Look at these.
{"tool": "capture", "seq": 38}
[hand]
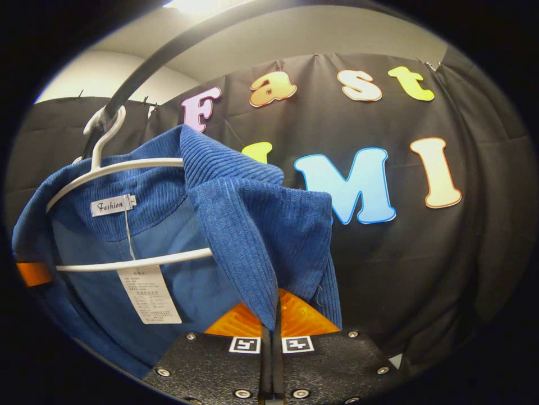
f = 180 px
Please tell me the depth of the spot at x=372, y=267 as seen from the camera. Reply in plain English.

In camera coordinates, the spot at x=372, y=267 has a depth of 526 mm.

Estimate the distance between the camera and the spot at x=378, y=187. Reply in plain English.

The distance from the camera to the spot at x=378, y=187 is 538 mm.

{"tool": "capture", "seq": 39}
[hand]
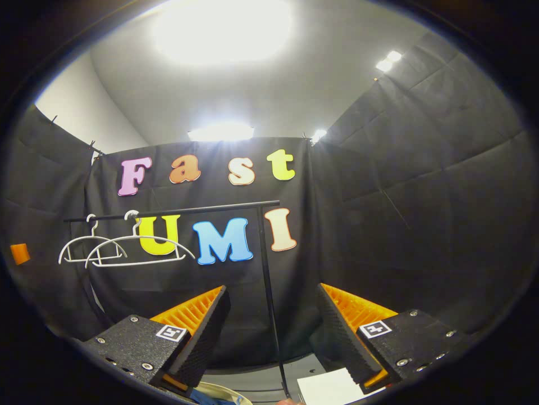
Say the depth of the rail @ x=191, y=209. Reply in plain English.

The rail @ x=191, y=209 is at a depth of 486 mm.

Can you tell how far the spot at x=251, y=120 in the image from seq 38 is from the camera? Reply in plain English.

From the lens, the spot at x=251, y=120 in the image from seq 38 is about 706 mm away.

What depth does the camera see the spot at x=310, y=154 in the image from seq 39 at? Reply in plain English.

The depth of the spot at x=310, y=154 in the image from seq 39 is 1323 mm.

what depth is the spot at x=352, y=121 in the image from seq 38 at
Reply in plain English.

Along the camera's viewing axis, the spot at x=352, y=121 in the image from seq 38 is 564 mm out.

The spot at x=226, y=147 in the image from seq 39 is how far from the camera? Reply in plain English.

Seen from the camera, the spot at x=226, y=147 in the image from seq 39 lies at a depth of 1255 mm.

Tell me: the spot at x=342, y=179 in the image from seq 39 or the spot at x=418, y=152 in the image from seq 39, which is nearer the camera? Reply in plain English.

From the camera's viewpoint, the closer of the spot at x=342, y=179 in the image from seq 39 and the spot at x=418, y=152 in the image from seq 39 is the spot at x=418, y=152 in the image from seq 39.

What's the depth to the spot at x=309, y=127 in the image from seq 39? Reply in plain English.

The spot at x=309, y=127 in the image from seq 39 lies at roughly 3104 mm from the camera.

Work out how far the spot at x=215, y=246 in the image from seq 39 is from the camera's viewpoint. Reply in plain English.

Along the camera's viewing axis, the spot at x=215, y=246 in the image from seq 39 is 1038 mm out.

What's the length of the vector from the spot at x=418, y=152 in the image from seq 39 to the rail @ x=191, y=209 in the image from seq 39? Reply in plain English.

The estimated distance from the rail @ x=191, y=209 in the image from seq 39 to the spot at x=418, y=152 in the image from seq 39 is 787 mm.

